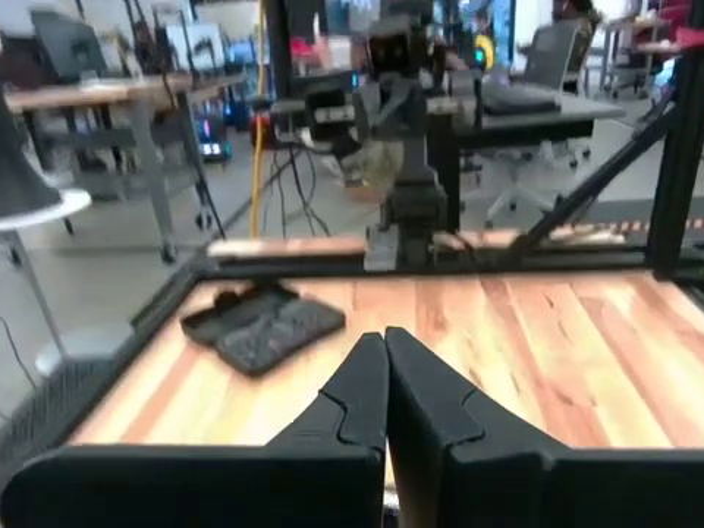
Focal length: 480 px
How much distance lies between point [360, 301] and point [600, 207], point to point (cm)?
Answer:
269.5 centimetres
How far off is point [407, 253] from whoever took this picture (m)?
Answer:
0.757 metres
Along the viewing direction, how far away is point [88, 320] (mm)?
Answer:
2261 millimetres
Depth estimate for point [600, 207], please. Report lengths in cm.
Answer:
290.8 centimetres
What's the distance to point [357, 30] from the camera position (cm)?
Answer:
114.6 centimetres
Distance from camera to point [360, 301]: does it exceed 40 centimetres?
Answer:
yes
